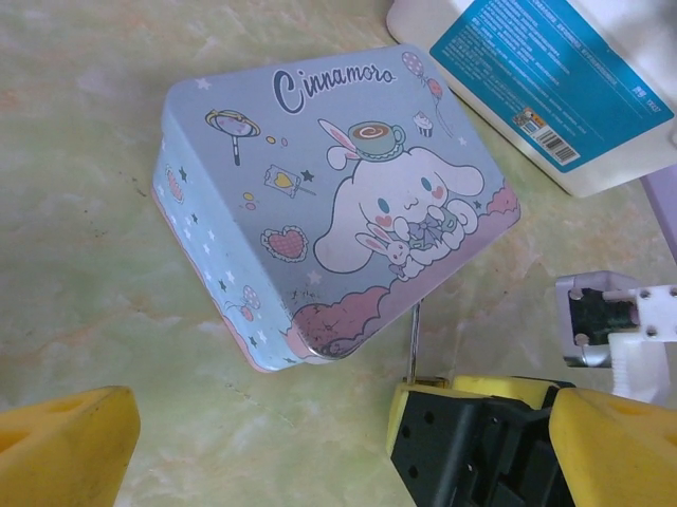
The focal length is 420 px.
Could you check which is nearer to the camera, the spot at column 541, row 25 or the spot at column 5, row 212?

The spot at column 5, row 212

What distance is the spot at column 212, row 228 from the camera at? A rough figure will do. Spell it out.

Eighteen centimetres

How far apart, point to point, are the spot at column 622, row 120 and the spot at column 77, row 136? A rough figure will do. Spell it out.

Forty centimetres

